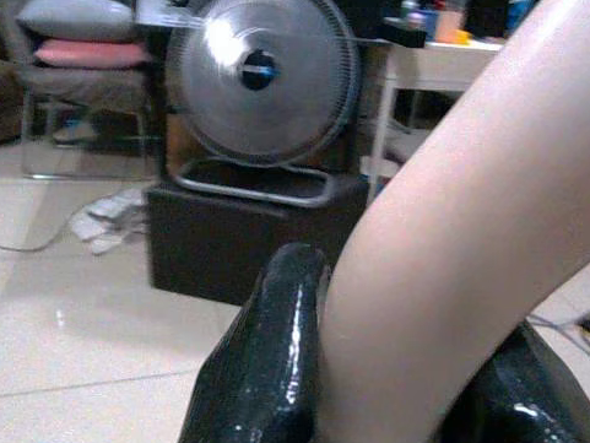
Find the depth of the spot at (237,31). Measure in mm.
about 1135 mm
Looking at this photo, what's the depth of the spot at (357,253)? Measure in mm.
about 65 mm
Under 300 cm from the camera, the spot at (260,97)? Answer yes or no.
yes
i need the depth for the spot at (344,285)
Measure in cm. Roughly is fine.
about 6 cm
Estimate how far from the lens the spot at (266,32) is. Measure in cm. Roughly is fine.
about 113 cm
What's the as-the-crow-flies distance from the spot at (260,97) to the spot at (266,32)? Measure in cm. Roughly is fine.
about 15 cm
